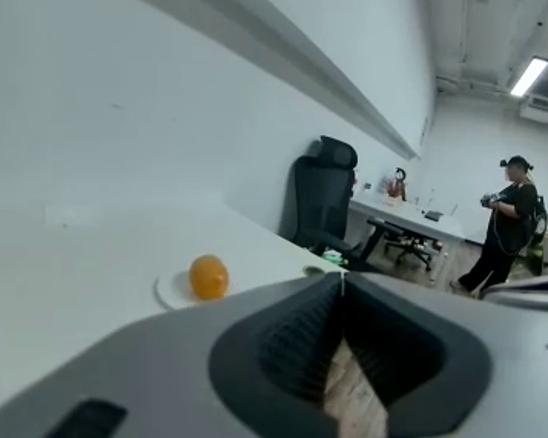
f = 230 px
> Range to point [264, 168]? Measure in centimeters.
104.4 centimeters
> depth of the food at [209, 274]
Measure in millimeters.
428 millimeters
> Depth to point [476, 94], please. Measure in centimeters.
275.7 centimeters
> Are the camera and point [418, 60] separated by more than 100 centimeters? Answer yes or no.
Yes
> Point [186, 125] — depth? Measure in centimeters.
71.7 centimeters
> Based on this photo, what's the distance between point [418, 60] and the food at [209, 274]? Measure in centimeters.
270.8 centimeters
